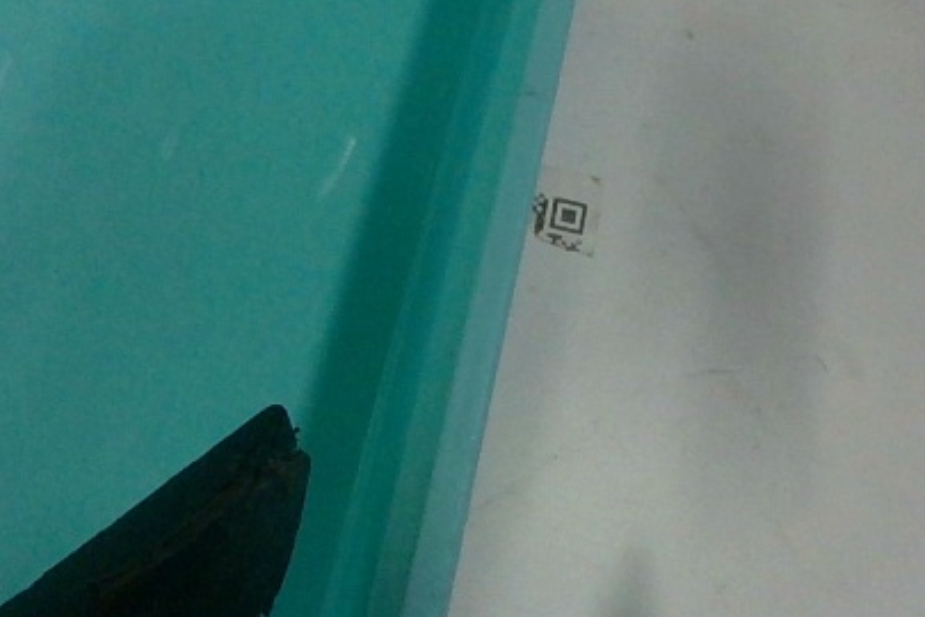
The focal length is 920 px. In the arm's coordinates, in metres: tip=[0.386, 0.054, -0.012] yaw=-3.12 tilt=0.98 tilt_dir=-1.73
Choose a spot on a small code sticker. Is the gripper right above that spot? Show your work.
Small code sticker: pixel (565, 220)
Spot straight below the gripper: (533, 534)
Error right in the picture ≈ 0.004 m
Error up in the picture ≈ 0.068 m
Picture right, in the arm's axes = (cos(yaw), sin(yaw)) = (cos(-3.12), sin(-3.12)) = (-1.000, -0.022)
Picture up, in the arm's axes = (-sin(yaw), cos(yaw)) = (0.022, -1.000)
Move = error right × picture right + error up × picture up = 0.004 × (-1.000, -0.022) + 0.068 × (0.022, -1.000) = (-0.003, -0.068) m
New position = tip + move = (0.386, 0.054) + (-0.003, -0.068) = (0.383, -0.014) m
Distance to move = √((-0.003)² + (-0.068)²) = 0.068 m
Lined up (within 0.02 m)? 0.068 ≥ 0.02, so no
